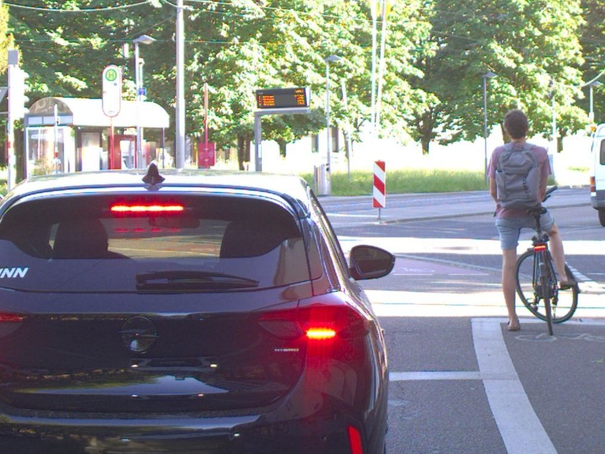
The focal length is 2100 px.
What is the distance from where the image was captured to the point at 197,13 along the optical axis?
75.1 m

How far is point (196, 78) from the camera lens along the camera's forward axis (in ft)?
253

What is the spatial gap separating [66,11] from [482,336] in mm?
60674

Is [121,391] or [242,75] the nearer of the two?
[121,391]

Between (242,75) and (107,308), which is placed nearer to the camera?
(107,308)

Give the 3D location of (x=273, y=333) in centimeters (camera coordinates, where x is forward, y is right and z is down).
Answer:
(704, -10, 35)

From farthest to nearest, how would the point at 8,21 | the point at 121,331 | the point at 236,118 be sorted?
the point at 236,118
the point at 8,21
the point at 121,331

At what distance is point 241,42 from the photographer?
78143 mm

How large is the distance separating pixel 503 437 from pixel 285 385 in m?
4.60

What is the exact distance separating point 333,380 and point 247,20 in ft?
235

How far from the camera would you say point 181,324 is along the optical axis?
22.8 feet

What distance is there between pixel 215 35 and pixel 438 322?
187 ft

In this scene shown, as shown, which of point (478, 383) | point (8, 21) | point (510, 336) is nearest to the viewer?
point (478, 383)

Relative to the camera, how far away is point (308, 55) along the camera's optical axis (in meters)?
79.3

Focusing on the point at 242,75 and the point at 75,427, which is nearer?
the point at 75,427

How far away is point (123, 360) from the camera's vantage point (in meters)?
6.96

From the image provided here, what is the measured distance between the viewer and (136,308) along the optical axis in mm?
6998

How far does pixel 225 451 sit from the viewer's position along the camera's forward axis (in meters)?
6.91

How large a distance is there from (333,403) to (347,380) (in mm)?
120

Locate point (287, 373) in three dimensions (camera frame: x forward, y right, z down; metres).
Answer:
(7.03, -0.05, 0.49)

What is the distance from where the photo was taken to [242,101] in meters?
76.2

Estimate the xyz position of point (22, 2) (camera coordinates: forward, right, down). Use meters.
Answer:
(64.49, -8.60, -6.86)

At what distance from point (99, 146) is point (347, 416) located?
5546cm
